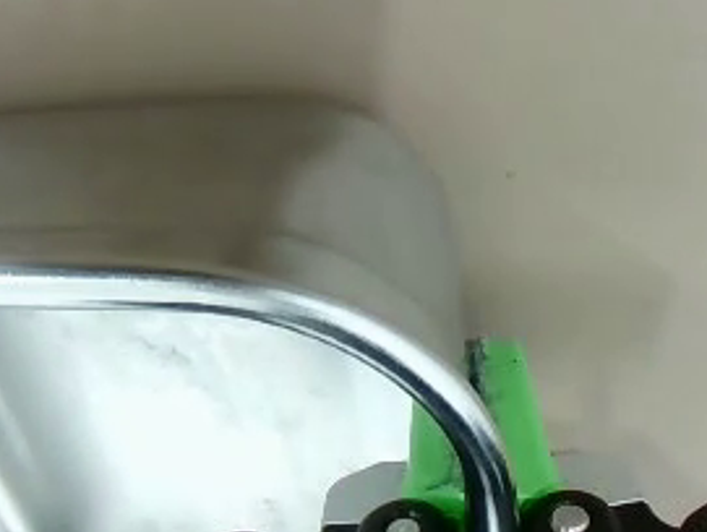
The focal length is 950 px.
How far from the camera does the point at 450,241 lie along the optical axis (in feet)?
0.47

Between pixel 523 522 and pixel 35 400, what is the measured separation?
102 mm

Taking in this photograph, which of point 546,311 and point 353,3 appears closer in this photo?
point 353,3

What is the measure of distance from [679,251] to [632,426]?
0.138 feet

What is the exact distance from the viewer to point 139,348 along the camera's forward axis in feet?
0.53

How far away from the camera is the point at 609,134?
135 millimetres

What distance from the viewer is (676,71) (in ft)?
0.42

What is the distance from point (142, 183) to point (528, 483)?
6.2 cm

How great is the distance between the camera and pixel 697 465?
0.18 meters

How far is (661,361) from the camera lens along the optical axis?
0.16 meters

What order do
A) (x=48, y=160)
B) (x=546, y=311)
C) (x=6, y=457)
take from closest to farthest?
(x=48, y=160) < (x=546, y=311) < (x=6, y=457)

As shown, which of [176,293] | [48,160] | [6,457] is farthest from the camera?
[6,457]

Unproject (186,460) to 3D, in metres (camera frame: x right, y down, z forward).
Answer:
(-0.033, 0.037, 0.179)

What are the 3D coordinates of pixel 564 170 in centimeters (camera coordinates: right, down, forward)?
(3.2, -1.4, 14.0)

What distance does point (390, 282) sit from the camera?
0.11 m

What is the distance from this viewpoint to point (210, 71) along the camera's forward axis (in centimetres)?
13.5

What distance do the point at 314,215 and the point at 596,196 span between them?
0.169ft

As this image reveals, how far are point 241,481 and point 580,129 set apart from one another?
9.5 cm

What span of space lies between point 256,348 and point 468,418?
0.187 ft

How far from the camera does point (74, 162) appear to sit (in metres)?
0.12

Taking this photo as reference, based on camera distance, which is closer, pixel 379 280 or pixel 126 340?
pixel 379 280

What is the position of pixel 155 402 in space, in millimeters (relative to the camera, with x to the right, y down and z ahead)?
(-37, 25, 171)

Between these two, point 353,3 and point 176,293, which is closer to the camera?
point 176,293
